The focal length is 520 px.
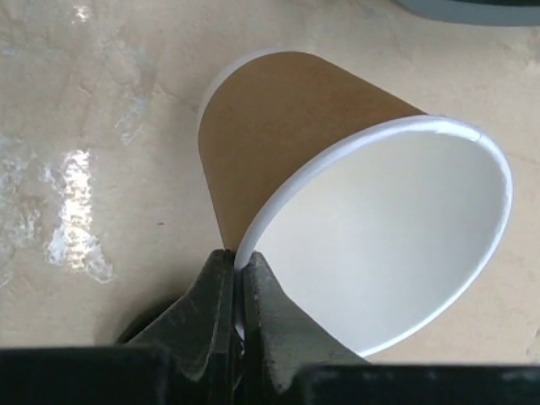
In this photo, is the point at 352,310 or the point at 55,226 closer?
the point at 352,310

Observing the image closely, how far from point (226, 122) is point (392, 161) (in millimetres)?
55

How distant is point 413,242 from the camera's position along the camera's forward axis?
178mm

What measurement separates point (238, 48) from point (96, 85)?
69mm

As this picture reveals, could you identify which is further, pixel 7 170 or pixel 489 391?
pixel 7 170

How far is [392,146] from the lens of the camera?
6.44 inches

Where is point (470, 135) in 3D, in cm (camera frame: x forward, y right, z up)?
(13.4, 5.1, 1.7)

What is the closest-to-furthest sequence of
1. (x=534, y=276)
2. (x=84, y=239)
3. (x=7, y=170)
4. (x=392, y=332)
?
(x=392, y=332) → (x=7, y=170) → (x=84, y=239) → (x=534, y=276)

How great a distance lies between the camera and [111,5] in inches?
8.53

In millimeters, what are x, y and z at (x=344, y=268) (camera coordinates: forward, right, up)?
(183, 26, -23)

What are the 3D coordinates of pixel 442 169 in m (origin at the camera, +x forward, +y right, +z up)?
(0.159, 0.052, 0.010)

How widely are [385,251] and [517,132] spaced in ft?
0.699

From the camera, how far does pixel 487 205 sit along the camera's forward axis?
6.28 inches

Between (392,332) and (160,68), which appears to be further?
(160,68)

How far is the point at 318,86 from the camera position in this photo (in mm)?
154

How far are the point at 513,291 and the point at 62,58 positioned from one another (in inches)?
14.16

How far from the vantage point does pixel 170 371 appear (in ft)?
0.125

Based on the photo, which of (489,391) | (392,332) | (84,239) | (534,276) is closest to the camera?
(489,391)

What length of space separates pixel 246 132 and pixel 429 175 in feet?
0.195

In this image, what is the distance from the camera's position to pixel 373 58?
11.00 inches

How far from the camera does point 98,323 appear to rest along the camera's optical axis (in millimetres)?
268

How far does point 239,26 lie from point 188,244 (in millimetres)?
114

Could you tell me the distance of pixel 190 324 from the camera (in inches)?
3.47
